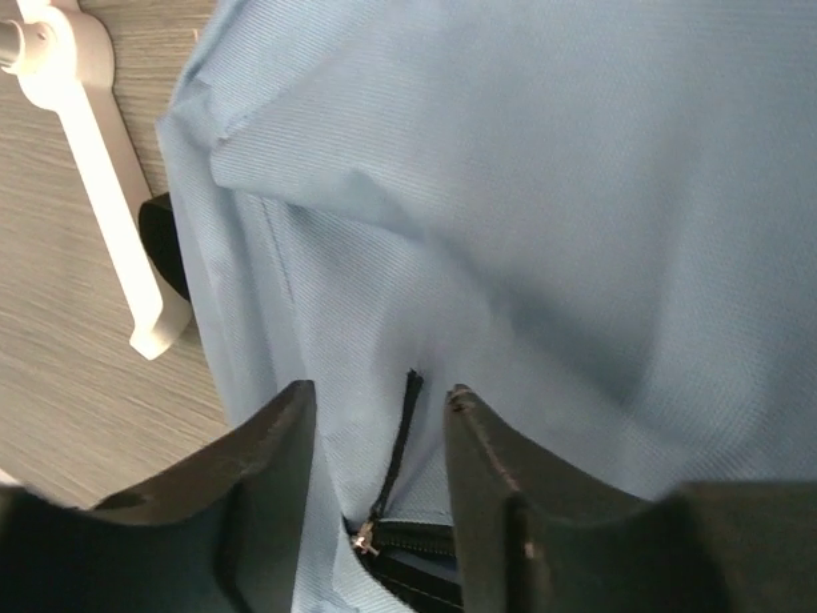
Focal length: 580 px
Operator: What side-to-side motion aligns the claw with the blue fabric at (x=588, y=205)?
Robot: That's 4.8 cm right.
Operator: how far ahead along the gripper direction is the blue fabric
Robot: About 2.1 cm, forward only.
